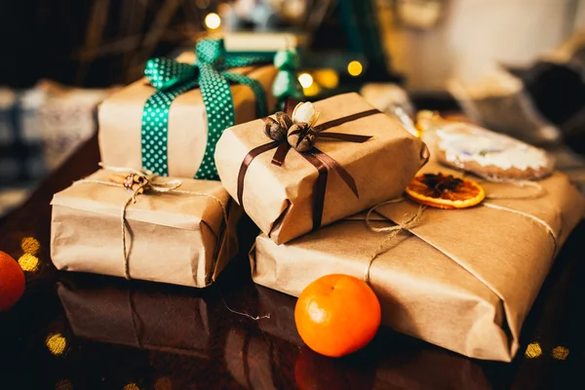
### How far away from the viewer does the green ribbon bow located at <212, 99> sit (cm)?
About 66.3 centimetres

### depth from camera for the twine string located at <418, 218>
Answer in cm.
About 61.1 centimetres

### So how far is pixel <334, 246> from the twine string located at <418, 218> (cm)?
About 7.7 centimetres

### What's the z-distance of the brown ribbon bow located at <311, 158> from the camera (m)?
About 0.585 metres

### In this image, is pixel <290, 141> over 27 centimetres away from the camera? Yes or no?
Yes

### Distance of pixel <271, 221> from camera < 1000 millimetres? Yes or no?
Yes

